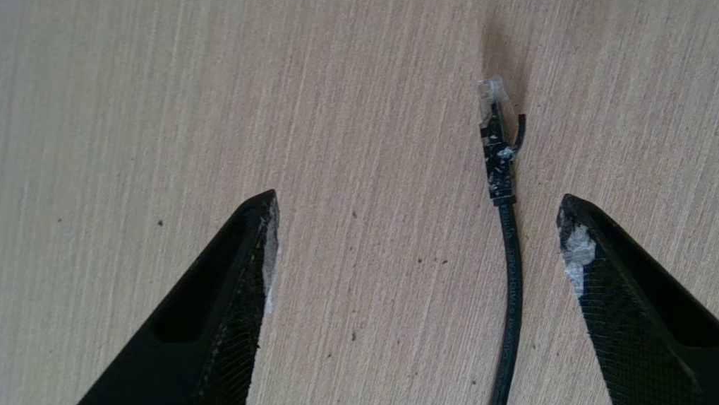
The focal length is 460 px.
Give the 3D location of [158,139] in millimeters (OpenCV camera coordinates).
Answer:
(-85, -26, 201)

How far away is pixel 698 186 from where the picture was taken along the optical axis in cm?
14.7

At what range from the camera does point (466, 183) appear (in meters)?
0.17

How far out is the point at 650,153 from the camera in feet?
0.49

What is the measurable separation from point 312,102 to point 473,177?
2.70 inches

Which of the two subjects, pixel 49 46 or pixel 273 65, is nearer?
pixel 273 65

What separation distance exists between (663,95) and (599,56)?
0.02 meters

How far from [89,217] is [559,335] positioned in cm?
20.5

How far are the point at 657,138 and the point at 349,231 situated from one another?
113mm

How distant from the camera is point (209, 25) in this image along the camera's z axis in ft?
0.63

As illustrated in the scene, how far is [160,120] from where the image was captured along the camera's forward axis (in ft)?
0.66

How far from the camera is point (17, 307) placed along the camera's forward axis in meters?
0.23

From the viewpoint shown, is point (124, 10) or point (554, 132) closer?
point (554, 132)

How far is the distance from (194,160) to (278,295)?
0.07 metres

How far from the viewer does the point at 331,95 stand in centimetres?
18.1

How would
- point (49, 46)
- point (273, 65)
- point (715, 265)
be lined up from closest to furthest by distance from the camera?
point (715, 265) < point (273, 65) < point (49, 46)

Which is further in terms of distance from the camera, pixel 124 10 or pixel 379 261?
pixel 124 10

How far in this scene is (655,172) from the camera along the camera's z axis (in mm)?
151

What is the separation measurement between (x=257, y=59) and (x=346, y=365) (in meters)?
0.13

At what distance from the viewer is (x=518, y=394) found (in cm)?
16.5

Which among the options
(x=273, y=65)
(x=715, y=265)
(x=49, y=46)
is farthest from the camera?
(x=49, y=46)

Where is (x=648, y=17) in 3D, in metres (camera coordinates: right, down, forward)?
(0.095, -0.061, 0.150)

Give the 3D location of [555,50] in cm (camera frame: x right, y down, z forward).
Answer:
(6.8, -5.2, 15.8)
